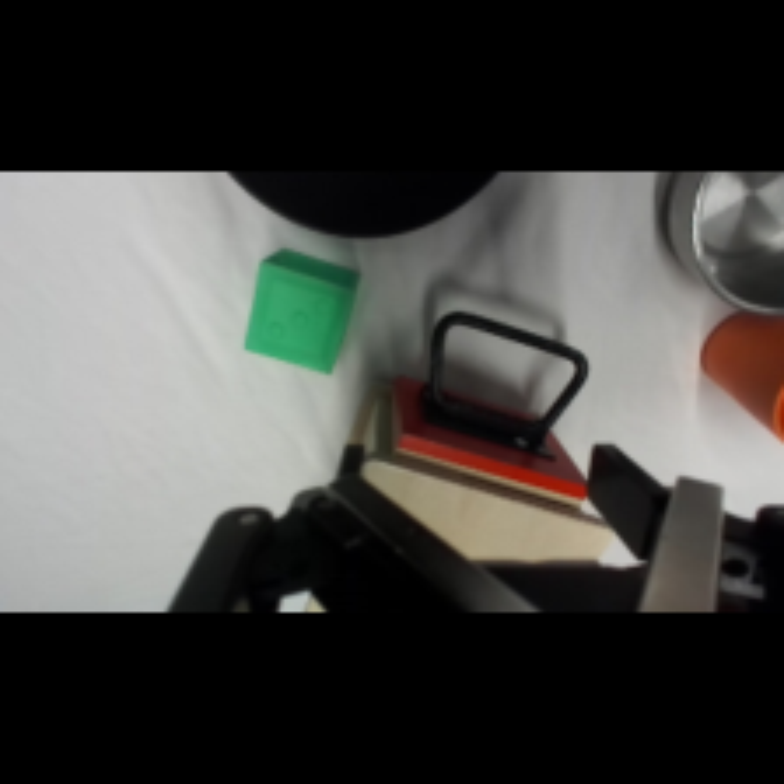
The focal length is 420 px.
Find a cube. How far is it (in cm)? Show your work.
Location: (302, 313)
Edge pixels: (258, 297), (348, 324)
Span in pixels = sqrt((348 - 258)^2 + (324 - 297)^2) = 94 px
Actual span: about 5.5 cm
Distance = focal length * actual span / span in pixels = 420 * 5.5 / 94 = 24.6 cm
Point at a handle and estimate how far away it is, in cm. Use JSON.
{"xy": [505, 372], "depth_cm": 32.0}
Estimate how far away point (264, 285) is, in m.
0.24
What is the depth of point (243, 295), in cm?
29.6
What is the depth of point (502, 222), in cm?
27.8
